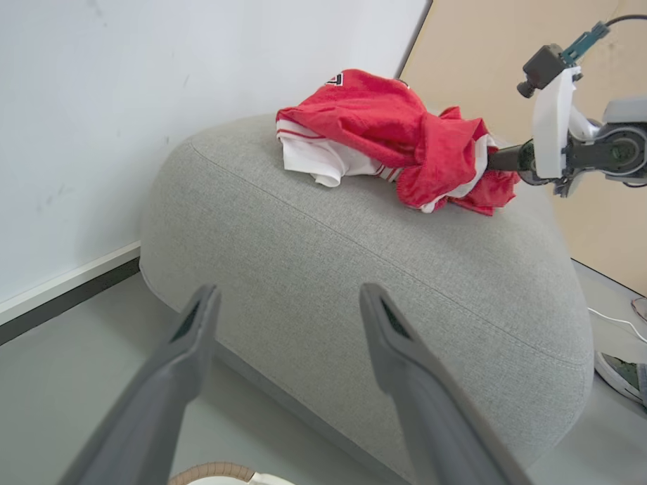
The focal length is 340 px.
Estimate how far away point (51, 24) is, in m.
0.332
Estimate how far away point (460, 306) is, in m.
0.323
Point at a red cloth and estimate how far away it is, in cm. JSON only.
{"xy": [363, 110], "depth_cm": 36.3}
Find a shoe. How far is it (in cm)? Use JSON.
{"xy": [616, 370], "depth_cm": 79.9}
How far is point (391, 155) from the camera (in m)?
0.366
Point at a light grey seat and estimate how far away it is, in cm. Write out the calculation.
Position in the image: (260, 233)
Edge pixels: (142, 244), (591, 365)
Span in the image = √((591 − 142)² + (365 − 244)²) = 465 px
True span ≈ 52.9 cm
Depth = focal length × true span / span in the image = 340 × 52.9 / 465 = 38.7 cm
